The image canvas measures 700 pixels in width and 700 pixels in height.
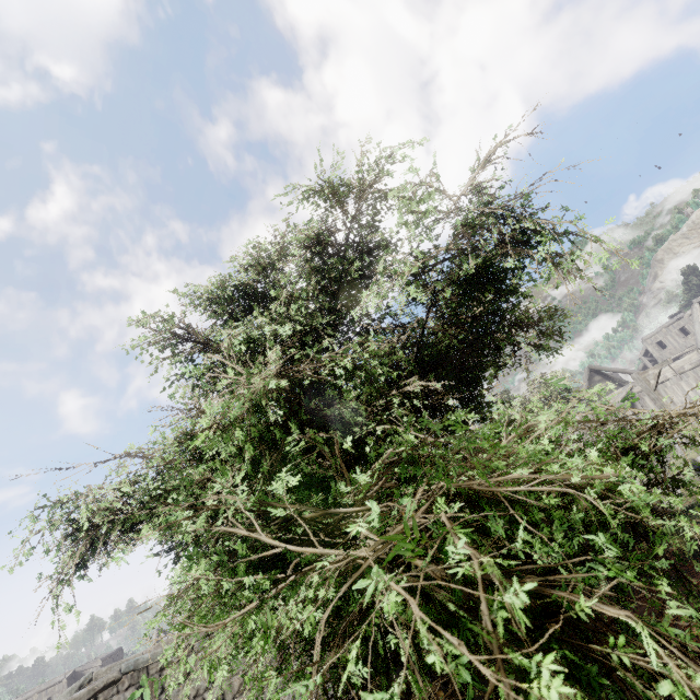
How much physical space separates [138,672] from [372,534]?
35.4 feet

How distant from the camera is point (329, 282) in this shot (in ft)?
20.7

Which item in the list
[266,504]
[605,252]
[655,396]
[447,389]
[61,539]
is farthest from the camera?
[655,396]

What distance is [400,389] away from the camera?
16.7ft

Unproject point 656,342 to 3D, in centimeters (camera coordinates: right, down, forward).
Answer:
(3295, -76, 3759)

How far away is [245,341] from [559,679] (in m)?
5.58

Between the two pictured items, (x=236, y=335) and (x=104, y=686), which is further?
(x=104, y=686)

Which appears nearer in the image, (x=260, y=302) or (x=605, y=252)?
(x=605, y=252)

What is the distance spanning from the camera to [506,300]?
19.1 ft

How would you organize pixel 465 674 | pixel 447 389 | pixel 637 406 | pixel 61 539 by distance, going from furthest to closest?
pixel 637 406, pixel 447 389, pixel 61 539, pixel 465 674

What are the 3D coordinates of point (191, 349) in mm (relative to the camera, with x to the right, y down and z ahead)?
(-2685, -9, 5945)

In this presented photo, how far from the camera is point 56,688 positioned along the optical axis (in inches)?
1334

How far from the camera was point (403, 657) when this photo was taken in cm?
83

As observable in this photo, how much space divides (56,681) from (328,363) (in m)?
52.6

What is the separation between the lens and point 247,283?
6.82 metres

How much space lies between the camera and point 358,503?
6.61ft

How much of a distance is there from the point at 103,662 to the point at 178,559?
50.8 metres

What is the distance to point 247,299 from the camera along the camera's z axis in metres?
7.23

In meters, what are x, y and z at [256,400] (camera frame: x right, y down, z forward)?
(-0.79, 0.43, 2.97)

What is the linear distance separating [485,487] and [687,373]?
29959 mm

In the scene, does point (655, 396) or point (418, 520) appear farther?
point (655, 396)

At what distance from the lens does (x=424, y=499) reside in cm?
143

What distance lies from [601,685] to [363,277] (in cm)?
577
